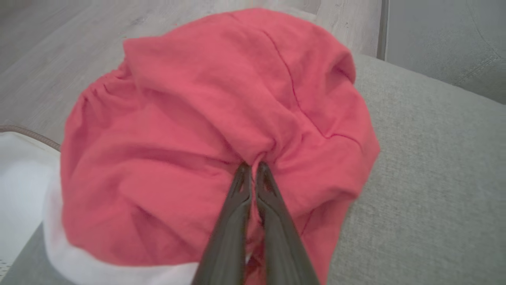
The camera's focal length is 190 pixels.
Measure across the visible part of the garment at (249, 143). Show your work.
True span: about 19.8 cm
Opposite edges: (65, 129), (378, 153)
Span in the image = sqrt((378 - 65)^2 + (153 - 129)^2) = 314 px
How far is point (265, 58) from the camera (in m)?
0.10
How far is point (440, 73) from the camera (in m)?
0.34
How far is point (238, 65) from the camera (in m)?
0.10
